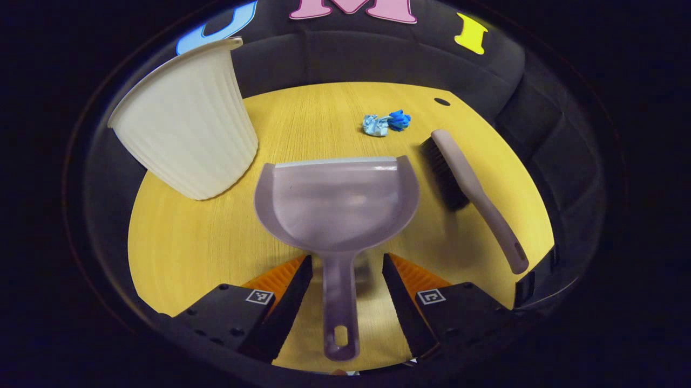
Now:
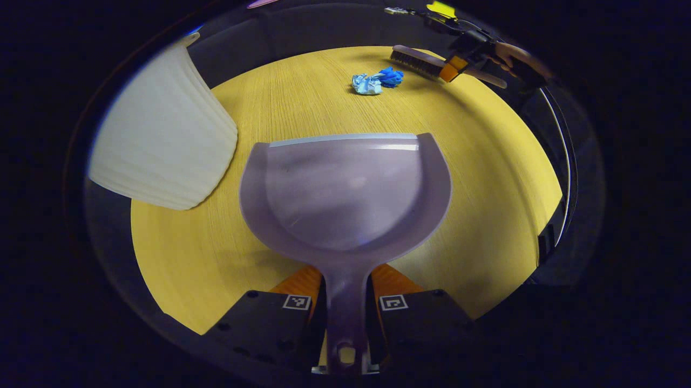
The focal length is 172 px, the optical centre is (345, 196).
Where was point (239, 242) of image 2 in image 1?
[233, 238]
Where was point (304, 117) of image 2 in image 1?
[315, 147]
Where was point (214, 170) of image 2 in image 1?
[230, 174]
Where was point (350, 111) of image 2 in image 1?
[354, 150]
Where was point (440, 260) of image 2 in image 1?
hidden
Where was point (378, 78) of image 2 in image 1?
[386, 121]
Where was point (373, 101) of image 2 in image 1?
[378, 142]
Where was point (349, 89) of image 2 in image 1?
[359, 128]
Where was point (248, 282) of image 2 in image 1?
[229, 273]
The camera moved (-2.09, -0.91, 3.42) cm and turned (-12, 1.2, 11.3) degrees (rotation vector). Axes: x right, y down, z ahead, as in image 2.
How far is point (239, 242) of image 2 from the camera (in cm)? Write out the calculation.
Same point in image 1: (233, 238)
Lens distortion: too large to triangulate
Depth ≈ 17.8 cm
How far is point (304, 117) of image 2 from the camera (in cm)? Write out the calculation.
Same point in image 1: (315, 147)
Lens distortion: too large to triangulate
Depth ≈ 23.0 cm
